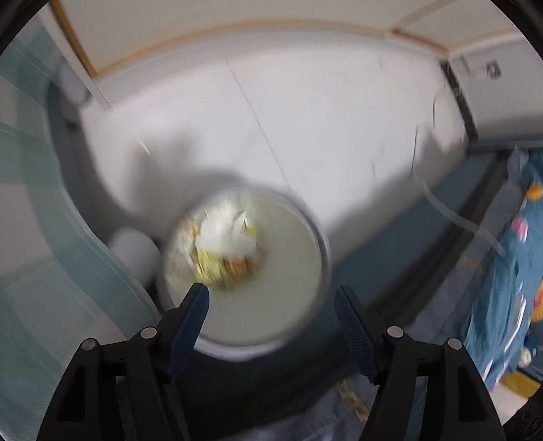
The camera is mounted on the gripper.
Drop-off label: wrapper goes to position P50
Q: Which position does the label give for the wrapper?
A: P50
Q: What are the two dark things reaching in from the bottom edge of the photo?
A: the gripper's fingers
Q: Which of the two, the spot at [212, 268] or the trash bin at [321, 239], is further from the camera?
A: The spot at [212, 268].
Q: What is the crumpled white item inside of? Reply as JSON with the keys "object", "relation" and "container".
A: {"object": "crumpled white item", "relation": "in", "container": "round white bin"}
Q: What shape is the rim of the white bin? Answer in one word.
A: round
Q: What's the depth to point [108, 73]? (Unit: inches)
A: 9.4 inches.
